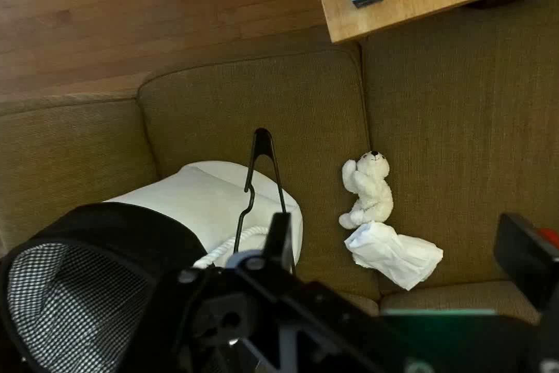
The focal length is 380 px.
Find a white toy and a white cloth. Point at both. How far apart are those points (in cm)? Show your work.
White toy: pixel (364, 172), depth ≈ 80.9 cm
White cloth: pixel (406, 257), depth ≈ 83.4 cm
Difference in the image plane ≈ 20.7 cm
Depth difference = 83.4 - 80.9 = 2.5 cm
Distance = √(difference in the image plane² + depth difference²) = √(20.7² + 2.5²) = 20.9 cm
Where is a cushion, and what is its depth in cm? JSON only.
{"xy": [506, 86], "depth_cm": 73.7}
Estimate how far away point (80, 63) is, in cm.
150.8
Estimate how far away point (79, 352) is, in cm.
63.4
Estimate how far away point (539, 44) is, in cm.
70.4
